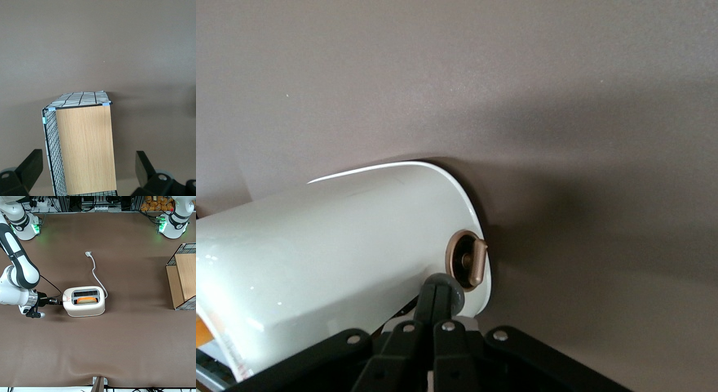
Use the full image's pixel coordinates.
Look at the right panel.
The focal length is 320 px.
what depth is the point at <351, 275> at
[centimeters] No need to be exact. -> Roughly 14 centimeters from the viewpoint.
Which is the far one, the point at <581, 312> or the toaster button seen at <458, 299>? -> It's the point at <581, 312>.
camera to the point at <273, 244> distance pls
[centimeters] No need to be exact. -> Depth: 14 centimeters.
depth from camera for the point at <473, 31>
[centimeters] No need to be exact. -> Around 20 centimeters.
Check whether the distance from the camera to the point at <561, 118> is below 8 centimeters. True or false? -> False.
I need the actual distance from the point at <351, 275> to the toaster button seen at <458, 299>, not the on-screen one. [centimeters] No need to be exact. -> Around 5 centimeters, point to point.
